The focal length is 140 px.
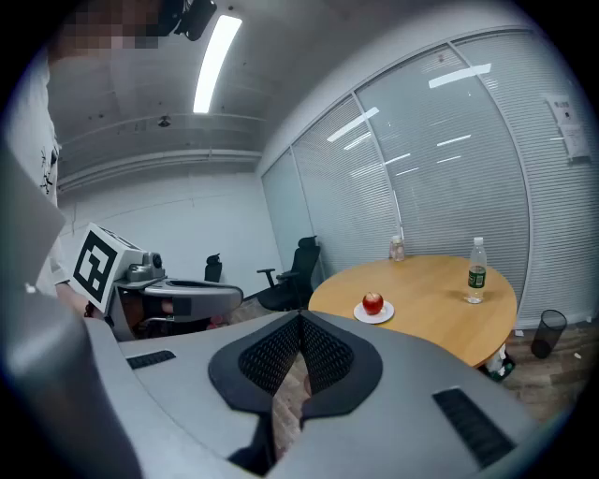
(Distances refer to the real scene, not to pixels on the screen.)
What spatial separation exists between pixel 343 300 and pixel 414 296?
0.308 meters

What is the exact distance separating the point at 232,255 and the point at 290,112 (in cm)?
250.5

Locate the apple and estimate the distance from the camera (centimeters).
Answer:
(372, 303), 43.5 centimeters

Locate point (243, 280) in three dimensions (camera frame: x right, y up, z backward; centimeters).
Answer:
(-101.2, -73.0, -237.9)

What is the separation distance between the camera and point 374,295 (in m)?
0.455

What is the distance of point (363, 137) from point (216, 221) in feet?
8.089

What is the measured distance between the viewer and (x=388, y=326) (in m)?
0.365

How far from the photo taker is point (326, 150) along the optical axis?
1.432m

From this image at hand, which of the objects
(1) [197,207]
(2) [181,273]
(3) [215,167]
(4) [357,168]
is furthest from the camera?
(3) [215,167]

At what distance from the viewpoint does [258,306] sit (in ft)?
6.901

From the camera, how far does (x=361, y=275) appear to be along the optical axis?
2.761 feet

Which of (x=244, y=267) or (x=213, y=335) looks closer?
(x=213, y=335)

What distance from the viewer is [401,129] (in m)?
0.824

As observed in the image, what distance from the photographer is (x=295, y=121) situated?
166.1 cm

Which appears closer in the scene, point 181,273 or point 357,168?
point 357,168

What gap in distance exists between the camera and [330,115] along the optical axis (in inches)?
49.42

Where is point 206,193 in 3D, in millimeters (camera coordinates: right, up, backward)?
(-1699, 838, -2215)

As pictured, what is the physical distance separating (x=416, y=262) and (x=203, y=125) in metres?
3.623
